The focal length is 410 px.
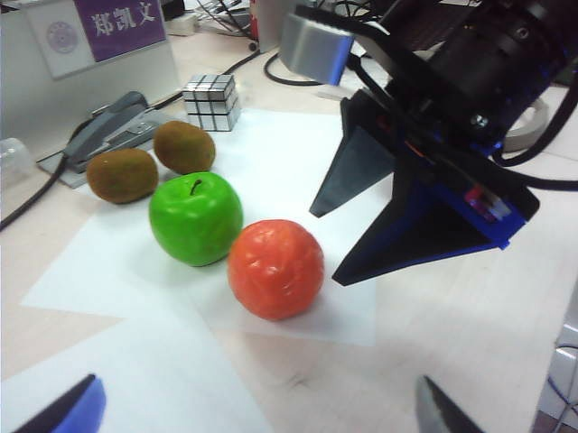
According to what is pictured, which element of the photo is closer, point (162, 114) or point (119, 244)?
point (119, 244)

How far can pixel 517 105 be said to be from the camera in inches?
8.03

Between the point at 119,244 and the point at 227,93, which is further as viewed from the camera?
the point at 227,93

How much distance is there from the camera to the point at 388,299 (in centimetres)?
33.3

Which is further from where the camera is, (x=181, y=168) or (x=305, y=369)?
(x=181, y=168)

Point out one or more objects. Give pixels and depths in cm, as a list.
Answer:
- silver mirrored cube (212, 100): 54.2 cm

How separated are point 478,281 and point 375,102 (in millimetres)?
181

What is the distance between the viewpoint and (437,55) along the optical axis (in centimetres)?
21.9

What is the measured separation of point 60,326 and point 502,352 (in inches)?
13.32

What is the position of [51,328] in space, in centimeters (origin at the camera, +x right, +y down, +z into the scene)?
(-19.6, 8.9, 32.8)

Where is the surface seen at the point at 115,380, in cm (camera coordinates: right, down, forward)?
(-12.9, 11.6, 29.2)

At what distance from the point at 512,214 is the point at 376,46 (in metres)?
0.10

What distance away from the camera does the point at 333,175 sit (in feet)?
0.93

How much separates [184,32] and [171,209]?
0.72 metres

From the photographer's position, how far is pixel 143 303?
34.3cm

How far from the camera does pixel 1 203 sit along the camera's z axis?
0.46 meters

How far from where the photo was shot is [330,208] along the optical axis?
0.29m

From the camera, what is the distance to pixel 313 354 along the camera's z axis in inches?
11.78
